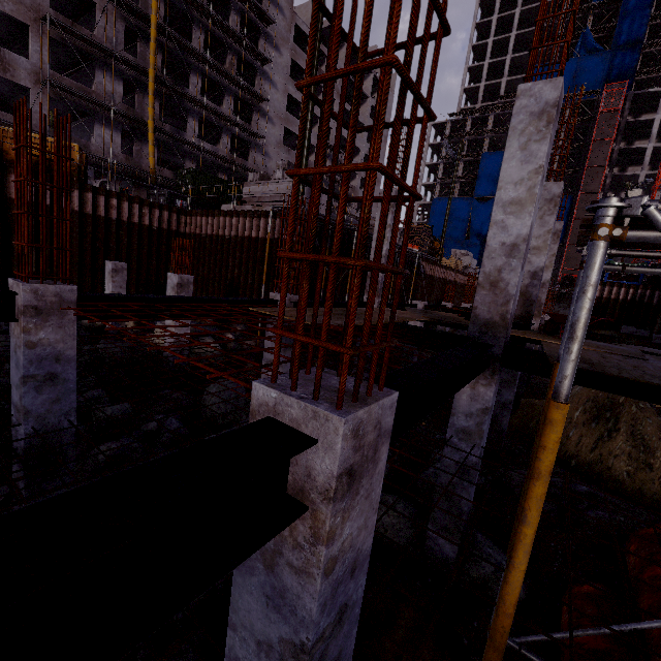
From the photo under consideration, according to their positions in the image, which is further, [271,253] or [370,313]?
[271,253]

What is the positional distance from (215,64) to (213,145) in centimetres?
762

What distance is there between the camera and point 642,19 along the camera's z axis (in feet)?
170

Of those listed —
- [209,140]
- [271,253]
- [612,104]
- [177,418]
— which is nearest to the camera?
[177,418]

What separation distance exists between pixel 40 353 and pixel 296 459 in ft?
15.8

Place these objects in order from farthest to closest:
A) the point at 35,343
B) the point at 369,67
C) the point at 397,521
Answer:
the point at 397,521, the point at 35,343, the point at 369,67

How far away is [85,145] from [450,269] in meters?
34.2

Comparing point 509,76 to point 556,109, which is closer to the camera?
point 556,109

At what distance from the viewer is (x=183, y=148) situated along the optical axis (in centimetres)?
3316

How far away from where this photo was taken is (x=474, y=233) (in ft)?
208

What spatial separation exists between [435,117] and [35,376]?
5701 millimetres

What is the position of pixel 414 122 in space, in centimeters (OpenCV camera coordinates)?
(41, -101, 160)

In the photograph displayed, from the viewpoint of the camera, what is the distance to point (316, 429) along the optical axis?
157cm

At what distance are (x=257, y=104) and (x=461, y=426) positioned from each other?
44.9 m

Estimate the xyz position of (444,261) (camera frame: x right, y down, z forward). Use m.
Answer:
(13.38, -8.05, 38.75)

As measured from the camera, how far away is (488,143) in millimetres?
63125

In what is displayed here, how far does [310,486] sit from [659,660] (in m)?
5.10

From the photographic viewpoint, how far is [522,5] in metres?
65.6

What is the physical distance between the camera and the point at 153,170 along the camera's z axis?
28297mm

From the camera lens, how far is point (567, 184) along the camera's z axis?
59.8 meters

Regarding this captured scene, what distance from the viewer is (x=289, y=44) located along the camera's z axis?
1615 inches

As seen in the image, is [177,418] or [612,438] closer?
[177,418]

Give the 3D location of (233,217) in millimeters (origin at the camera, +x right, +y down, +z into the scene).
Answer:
(-4762, -5577, 16297)
